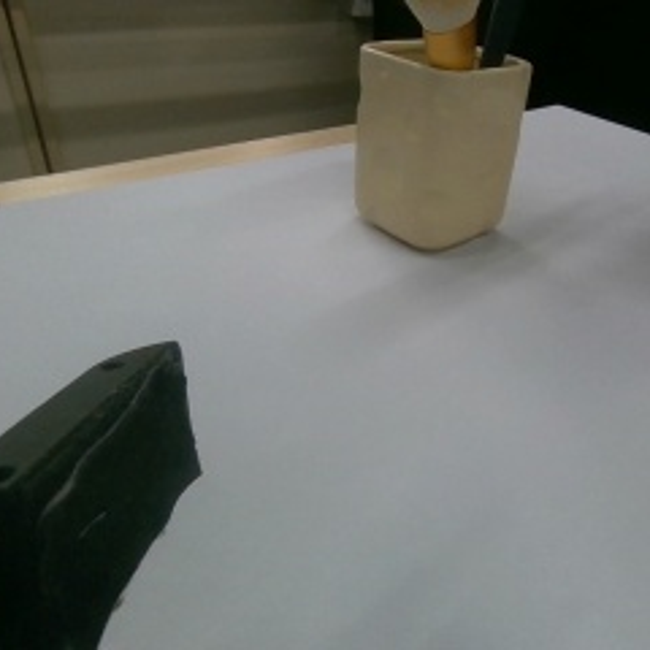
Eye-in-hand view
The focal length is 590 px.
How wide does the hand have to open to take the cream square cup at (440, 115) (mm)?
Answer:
~96 millimeters
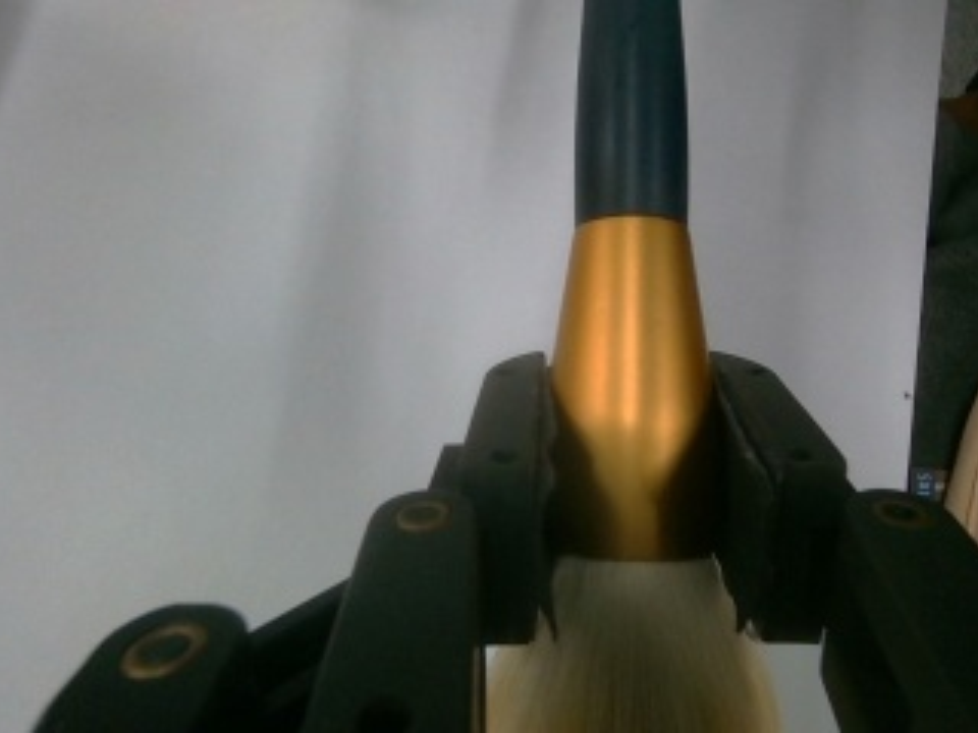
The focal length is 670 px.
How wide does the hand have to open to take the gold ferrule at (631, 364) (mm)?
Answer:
~19 millimeters
